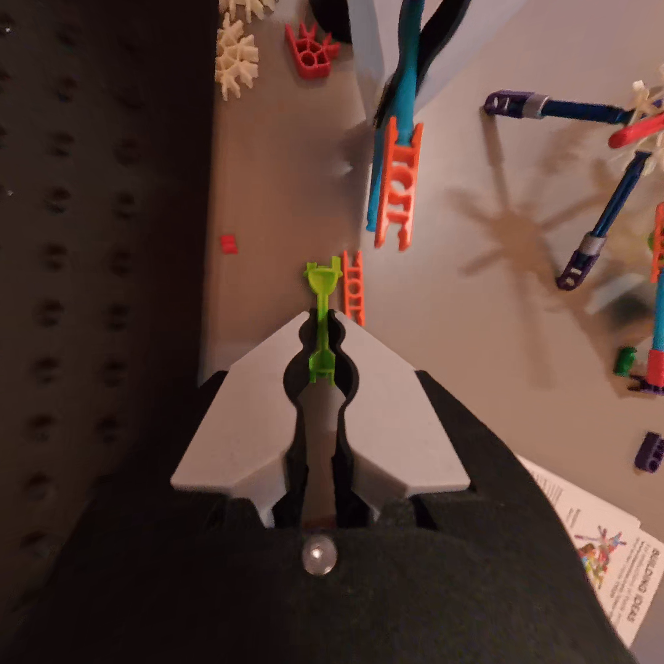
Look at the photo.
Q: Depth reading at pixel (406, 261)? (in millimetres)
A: Approximately 168 millimeters.
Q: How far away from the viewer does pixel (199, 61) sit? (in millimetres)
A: Somewhere near 135 millimeters.
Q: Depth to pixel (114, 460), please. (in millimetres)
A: That's 117 millimeters.
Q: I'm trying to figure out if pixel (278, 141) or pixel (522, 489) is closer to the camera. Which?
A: Pixel (522, 489) is nearer the lens.
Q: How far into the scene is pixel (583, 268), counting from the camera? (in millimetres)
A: The camera is 170 millimeters from pixel (583, 268).
